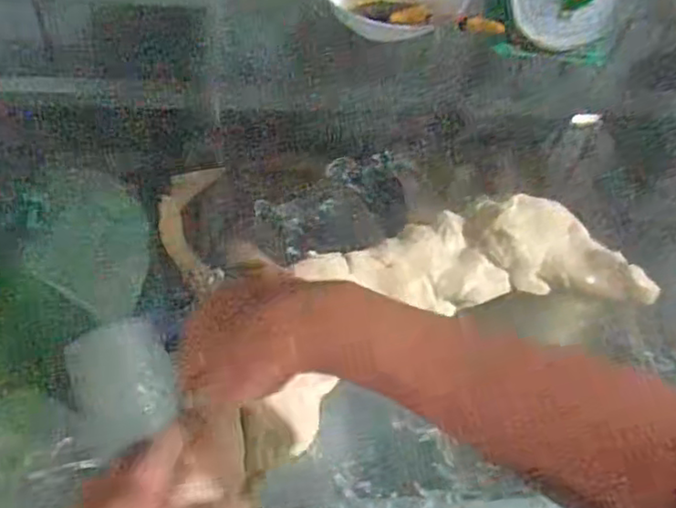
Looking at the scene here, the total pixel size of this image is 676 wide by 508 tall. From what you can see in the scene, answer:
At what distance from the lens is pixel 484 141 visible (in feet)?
2.707

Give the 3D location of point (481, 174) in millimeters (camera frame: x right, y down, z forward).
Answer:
(184, -103, 843)

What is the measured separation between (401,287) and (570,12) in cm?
42.5

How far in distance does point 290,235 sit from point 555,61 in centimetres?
42.1

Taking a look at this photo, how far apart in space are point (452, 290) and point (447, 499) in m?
0.147

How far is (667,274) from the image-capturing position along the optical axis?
113.0 centimetres

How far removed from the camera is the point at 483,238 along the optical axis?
50.2 cm

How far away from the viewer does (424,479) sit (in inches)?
17.32

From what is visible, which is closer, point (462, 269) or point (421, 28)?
point (462, 269)

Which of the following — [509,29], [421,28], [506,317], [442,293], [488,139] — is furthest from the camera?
[488,139]

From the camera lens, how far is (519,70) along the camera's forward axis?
77.0cm

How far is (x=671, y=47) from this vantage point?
962mm

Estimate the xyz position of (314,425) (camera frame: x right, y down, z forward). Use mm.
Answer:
(-17, 117, 440)

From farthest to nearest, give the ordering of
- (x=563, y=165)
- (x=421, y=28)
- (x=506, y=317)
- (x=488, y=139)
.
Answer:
(x=563, y=165) → (x=488, y=139) → (x=421, y=28) → (x=506, y=317)

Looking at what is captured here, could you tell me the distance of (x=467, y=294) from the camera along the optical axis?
1.608 ft

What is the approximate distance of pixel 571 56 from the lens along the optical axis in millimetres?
754

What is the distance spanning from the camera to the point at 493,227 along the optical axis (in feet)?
1.638

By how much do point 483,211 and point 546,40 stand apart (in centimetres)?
32.7

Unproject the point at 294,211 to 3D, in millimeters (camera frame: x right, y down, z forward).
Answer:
(-39, -37, 556)

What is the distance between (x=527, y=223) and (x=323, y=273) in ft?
0.591

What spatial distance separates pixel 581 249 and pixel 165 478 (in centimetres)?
37.5

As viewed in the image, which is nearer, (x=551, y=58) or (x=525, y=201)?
(x=525, y=201)

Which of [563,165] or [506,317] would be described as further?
[563,165]
